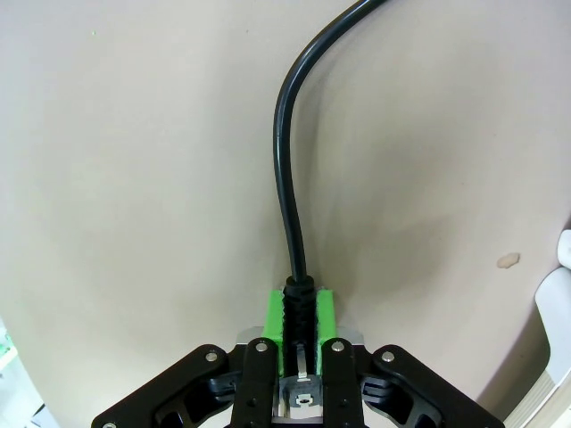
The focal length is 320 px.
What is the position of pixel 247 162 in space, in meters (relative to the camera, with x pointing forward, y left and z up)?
(0.140, 0.017, 0.026)

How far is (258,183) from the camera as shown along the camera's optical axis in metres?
0.143

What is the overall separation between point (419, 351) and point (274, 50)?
0.183 meters

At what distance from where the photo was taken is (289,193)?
0.133 meters

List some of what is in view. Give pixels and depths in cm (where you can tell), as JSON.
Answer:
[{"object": "ribbed plug", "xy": [300, 308], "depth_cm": 13.5}, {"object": "cord", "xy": [287, 169]}]

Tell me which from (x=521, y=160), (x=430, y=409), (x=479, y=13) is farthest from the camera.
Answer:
(x=521, y=160)

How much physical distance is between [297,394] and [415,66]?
0.461 ft

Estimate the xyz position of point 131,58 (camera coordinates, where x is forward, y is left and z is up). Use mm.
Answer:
(123, 70, 74)

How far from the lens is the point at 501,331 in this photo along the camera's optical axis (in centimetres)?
17.1

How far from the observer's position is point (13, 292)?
0.180 m

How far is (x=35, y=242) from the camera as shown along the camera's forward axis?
0.529ft

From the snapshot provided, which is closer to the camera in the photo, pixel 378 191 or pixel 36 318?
pixel 378 191

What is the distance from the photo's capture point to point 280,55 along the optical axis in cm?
12.2

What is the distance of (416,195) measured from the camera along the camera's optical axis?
14.1 cm

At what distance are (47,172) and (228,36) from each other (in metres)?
0.122

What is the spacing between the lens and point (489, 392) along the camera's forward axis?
196mm

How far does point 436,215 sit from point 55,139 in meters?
0.198

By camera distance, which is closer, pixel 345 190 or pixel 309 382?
pixel 309 382
